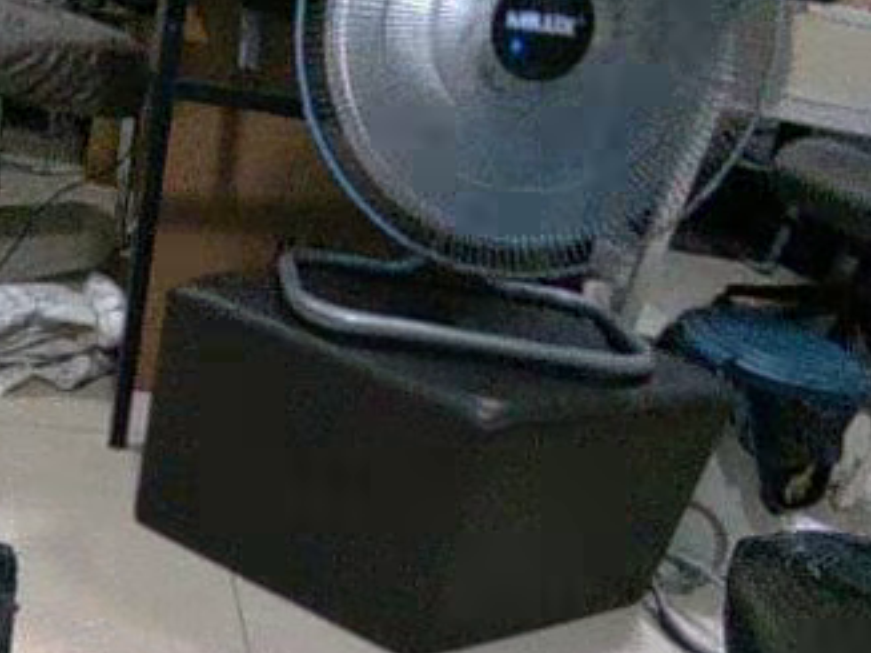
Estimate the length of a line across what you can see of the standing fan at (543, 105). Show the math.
Physical size: about 43.1 cm
Edge pixels: (302, 87), (757, 122)
Apparent size = sqrt((757 - 302)^2 + (122 - 87)^2) = 456 px
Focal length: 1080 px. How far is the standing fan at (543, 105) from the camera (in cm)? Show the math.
Distance = focal length * physical size / apparent size = 1080 * 43.1 / 456 = 102.1 cm
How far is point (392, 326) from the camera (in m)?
1.027
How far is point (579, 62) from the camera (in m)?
0.986
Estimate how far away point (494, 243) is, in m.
1.050
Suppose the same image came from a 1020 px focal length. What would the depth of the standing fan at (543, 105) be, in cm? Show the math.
Distance = focal length * physical size / apparent size = 1020 * 43.1 / 456 = 96.4 cm
